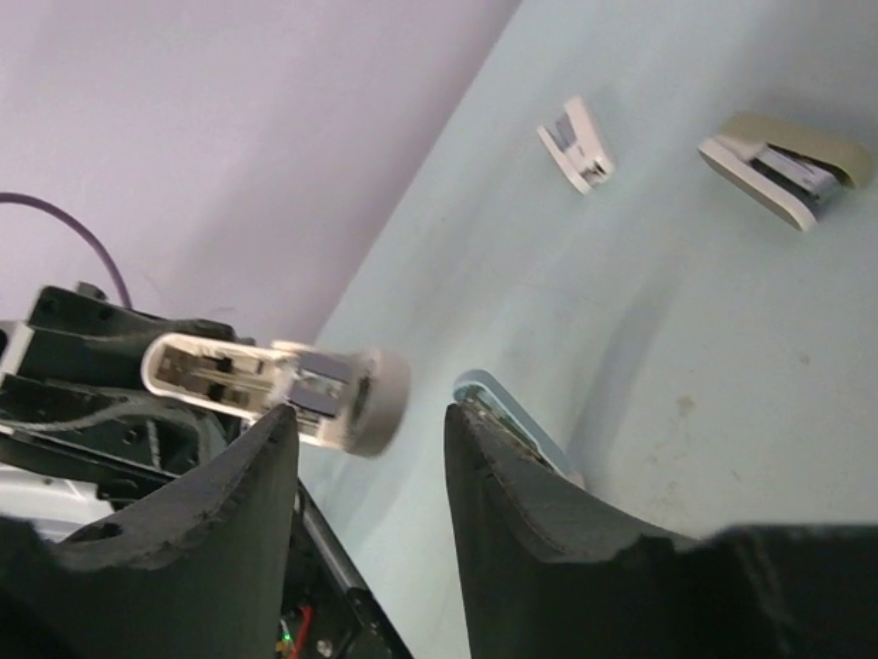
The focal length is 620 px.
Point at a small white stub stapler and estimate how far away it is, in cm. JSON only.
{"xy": [791, 164], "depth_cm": 38.3}
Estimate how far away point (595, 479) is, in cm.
42.1
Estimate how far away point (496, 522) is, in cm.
8.3
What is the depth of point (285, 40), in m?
0.73
